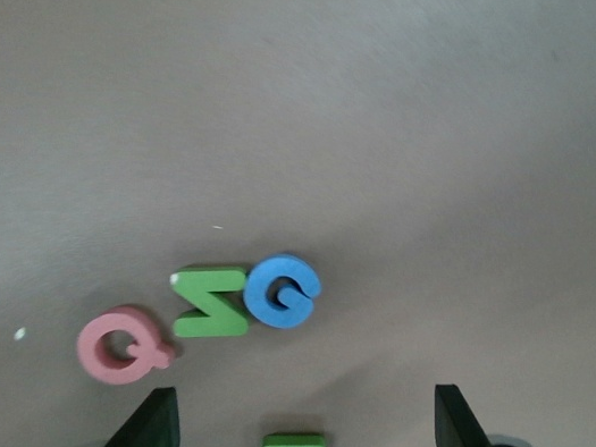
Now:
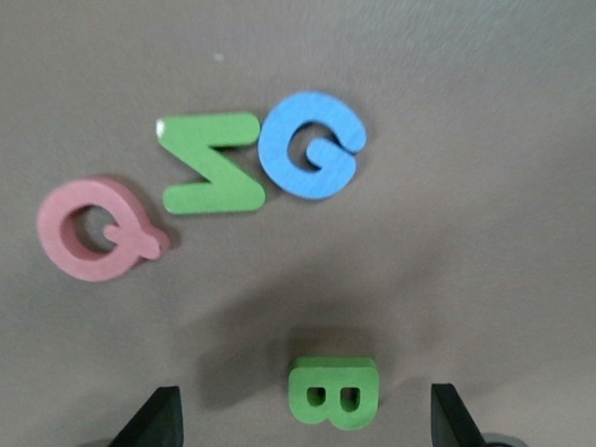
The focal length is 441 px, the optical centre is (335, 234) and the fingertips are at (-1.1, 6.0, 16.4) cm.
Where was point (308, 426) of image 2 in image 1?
out of view
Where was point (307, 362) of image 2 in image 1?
[273, 441]
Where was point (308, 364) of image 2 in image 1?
[274, 443]
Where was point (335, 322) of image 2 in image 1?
[295, 411]
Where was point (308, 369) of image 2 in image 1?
[274, 446]
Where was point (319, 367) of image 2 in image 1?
[282, 445]
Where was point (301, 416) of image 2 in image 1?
out of view
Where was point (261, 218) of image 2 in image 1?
[244, 338]
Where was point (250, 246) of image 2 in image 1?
[235, 358]
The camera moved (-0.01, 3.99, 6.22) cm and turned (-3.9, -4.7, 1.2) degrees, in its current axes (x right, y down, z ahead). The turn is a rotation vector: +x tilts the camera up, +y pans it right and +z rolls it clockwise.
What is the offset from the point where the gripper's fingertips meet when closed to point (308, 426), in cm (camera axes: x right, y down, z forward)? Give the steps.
In image 1: out of view, so can't triangulate
Depth ≈ 16.3 cm
Right of the camera = (x − centre x) × depth / focal length = (308 − 335) × 16.3 / 441 = -1.0 cm
Down from the camera = (y − centre y) × depth / focal length = (426 − 234) × 16.3 / 441 = 7.1 cm
Offset = (right, down, depth) − fingertips = (-1.0, 7.1, 16.3) − (-1.1, 6.0, 16.4) = (0.1, 1.1, -0.1) cm
Between the fingers? maybe
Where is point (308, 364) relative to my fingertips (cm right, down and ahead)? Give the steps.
In image 1: (274, 443)
Lens distortion: small
Without the rotation = (274, 443) rotated by (3.9, 4.7, -1.2) degrees = (316, 407)
Disparity in y = 407 − 364 = 43 px
Pixels from centre = 407 − 234 = 173 px
Depth = (focal length × move down − pixels from centre × move ahead) / disparity = (441 × 3.99 − 173 × 6.22) / 43 = (1759.59 − 1076.06) / 43 = 683.53 / 43 = 15.9 cm
Right of the camera = (x − centre x) × depth / focal length = (308 − 335) × 15.9 / 441 = -1.0 cm
Down from the camera = (y − centre y) × depth / focal length = (364 − 234) × 15.9 / 441 = 4.7 cm
Offset = (right, down, depth) − fingertips = (-1.0, 4.7, 15.9) − (-1.1, 6.0, 16.4) = (0.1, -1.3, -0.5) cm
Between the fingers? maybe
